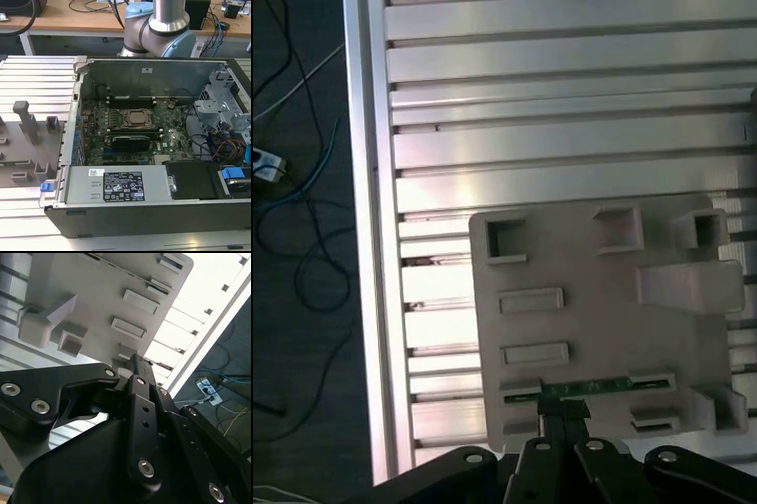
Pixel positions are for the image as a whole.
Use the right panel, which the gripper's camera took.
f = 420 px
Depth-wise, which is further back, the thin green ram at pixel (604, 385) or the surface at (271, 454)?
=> Looks like the surface at (271, 454).
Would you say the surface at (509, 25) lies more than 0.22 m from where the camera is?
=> Yes
